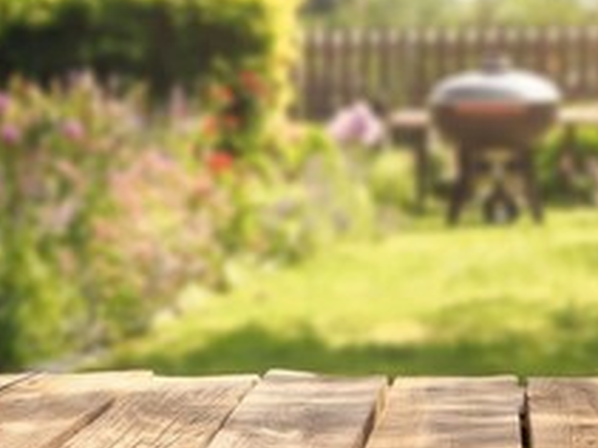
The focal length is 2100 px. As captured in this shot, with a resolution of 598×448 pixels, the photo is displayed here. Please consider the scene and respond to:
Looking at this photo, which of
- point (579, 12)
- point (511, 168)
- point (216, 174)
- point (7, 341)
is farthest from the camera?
point (579, 12)

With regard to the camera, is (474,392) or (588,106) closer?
(474,392)

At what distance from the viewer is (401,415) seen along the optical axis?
2.92 metres

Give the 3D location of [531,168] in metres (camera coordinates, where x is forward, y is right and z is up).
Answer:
(16.32, 1.81, 0.43)

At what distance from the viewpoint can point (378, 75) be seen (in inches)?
979

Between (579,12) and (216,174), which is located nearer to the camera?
(216,174)

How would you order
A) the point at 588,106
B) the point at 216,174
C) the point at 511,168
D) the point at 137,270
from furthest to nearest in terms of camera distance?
the point at 588,106
the point at 511,168
the point at 216,174
the point at 137,270

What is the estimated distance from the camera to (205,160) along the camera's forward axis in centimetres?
1292

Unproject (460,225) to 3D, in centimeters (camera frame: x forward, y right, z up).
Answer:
(1630, 125, -1)

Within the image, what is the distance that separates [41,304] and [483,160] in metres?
8.40

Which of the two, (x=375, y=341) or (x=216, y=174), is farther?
(x=216, y=174)

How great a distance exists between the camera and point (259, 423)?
2.84 m

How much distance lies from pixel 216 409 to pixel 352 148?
1420 centimetres

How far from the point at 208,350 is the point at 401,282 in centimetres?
291

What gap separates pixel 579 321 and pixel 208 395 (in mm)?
6957

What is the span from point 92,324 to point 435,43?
1542 cm

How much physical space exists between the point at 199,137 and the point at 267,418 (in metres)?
9.88

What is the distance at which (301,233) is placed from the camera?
13.4m

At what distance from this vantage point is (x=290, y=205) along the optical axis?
42.6 ft

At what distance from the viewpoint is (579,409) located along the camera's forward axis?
9.74ft

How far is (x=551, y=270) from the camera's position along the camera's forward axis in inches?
487

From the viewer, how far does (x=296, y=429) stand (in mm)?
2778

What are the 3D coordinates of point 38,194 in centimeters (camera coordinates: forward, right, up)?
(1001, -122, 14)
